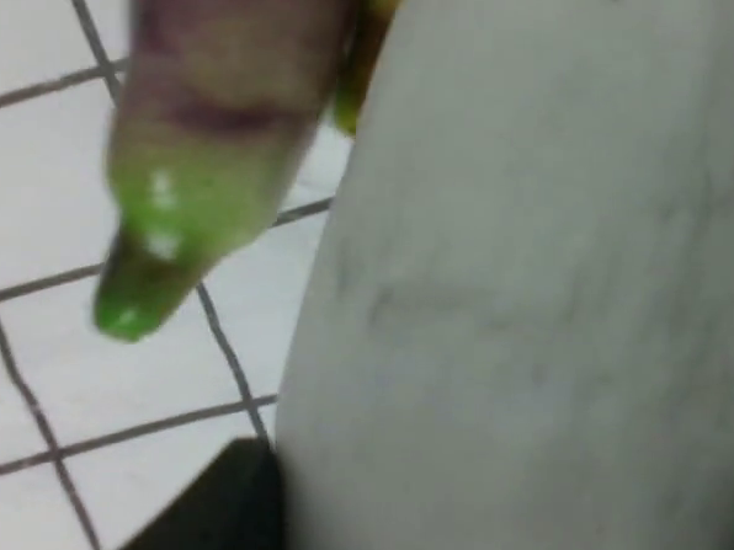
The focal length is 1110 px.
**How far from the camera would you say the purple eggplant seen at (x=234, y=38) is? [meters] Digits only.**
0.157

**whats closer to the camera the point at (x=371, y=544) or the point at (x=96, y=33)**
point at (x=371, y=544)

**Assess if the point at (x=728, y=256) is at a larger distance from the camera than the point at (x=53, y=442). (yes/no)**
No.

